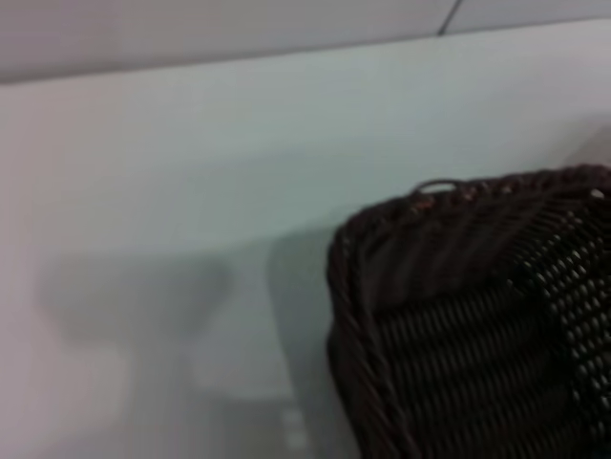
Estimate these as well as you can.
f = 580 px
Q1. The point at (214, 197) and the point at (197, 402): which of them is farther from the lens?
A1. the point at (214, 197)

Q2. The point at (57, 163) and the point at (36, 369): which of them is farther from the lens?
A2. the point at (57, 163)

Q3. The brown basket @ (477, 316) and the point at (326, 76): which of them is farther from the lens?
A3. the point at (326, 76)

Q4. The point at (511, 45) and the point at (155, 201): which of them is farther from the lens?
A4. the point at (511, 45)

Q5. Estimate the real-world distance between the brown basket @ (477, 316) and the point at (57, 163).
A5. about 314 mm

